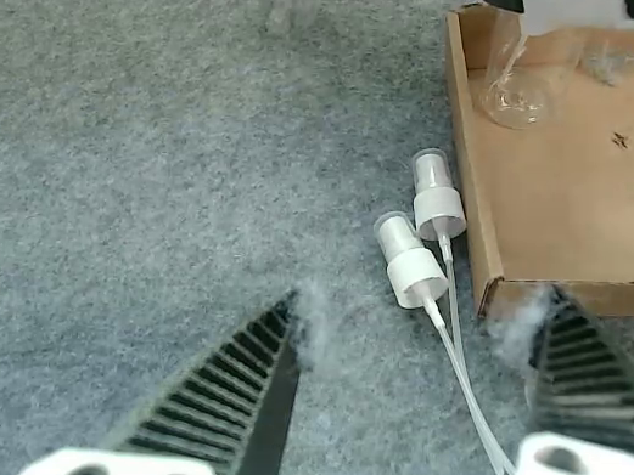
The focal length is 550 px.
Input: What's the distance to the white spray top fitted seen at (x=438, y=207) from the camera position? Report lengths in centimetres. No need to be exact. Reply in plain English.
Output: Maybe 24 cm.
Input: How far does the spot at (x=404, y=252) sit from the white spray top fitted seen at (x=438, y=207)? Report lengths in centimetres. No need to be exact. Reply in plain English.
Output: That's roughly 3 cm.
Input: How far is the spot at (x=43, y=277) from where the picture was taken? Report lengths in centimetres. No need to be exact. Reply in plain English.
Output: Around 27 cm.
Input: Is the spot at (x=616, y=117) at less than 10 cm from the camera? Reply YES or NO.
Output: NO.
